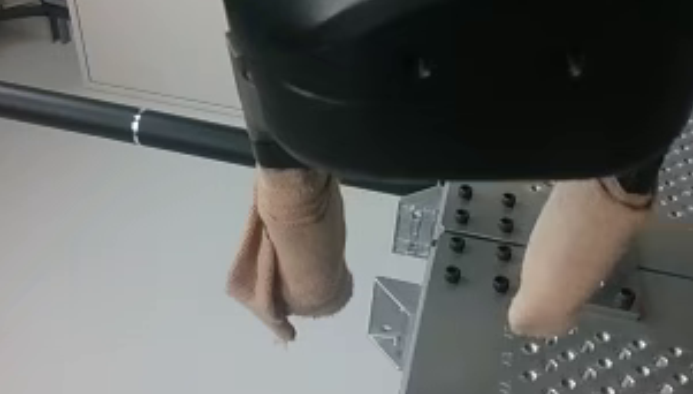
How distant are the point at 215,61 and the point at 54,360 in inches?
34.07

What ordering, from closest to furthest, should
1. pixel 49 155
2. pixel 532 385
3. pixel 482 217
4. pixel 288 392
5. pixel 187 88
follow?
pixel 532 385 → pixel 482 217 → pixel 288 392 → pixel 49 155 → pixel 187 88

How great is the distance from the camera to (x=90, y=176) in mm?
1671

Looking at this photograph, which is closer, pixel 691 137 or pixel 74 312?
pixel 691 137

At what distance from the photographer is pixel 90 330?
4.239 feet

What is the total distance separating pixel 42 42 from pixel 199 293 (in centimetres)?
111.2

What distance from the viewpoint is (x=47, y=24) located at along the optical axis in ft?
7.117

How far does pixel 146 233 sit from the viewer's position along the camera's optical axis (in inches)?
59.98

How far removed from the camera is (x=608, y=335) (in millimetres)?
384

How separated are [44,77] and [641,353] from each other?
1889mm

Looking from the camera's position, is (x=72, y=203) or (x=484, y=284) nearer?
(x=484, y=284)

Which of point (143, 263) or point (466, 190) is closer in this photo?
point (466, 190)

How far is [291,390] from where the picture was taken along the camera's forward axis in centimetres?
122.1

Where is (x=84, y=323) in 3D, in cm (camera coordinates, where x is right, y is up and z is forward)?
(-47.6, -23.2, 130.5)

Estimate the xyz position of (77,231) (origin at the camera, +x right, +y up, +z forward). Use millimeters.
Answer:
(-561, -74, 1513)

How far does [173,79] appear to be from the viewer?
6.123 ft

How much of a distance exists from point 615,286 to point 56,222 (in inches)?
53.60

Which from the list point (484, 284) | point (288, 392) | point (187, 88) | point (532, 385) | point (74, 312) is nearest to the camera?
point (532, 385)

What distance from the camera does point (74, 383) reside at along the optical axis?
1.197m

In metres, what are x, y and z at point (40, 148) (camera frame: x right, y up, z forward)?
(-0.728, 0.112, 1.750)

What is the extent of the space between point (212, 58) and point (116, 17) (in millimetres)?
242

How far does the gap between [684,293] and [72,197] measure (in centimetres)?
144.4

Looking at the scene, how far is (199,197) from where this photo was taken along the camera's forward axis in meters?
1.643
